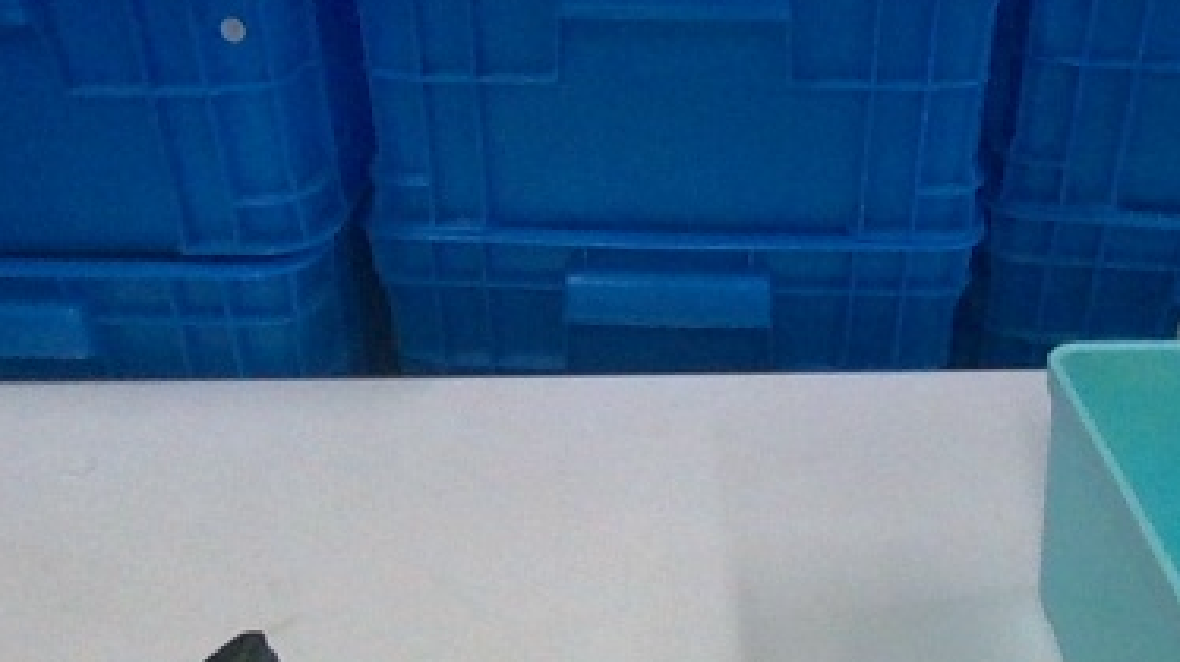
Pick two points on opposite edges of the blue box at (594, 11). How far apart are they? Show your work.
Actual span ≈ 28.6 cm
Opposite edges: (361, 11), (995, 11)
Span in the image = 995 - 361 = 634 px
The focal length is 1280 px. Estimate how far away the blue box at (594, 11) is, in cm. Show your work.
Depth = focal length · actual span / span in the image = 1280 · 28.6 / 634 = 57.7 cm
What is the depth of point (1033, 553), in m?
0.496
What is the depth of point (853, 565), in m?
0.491
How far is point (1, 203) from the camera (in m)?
0.581
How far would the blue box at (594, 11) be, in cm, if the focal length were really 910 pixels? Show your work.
Depth = focal length · actual span / span in the image = 910 · 28.6 / 634 = 41.1 cm
